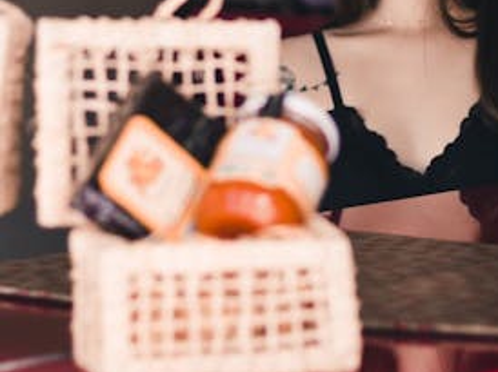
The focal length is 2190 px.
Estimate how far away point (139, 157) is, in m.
1.60
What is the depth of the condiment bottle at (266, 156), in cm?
157.5
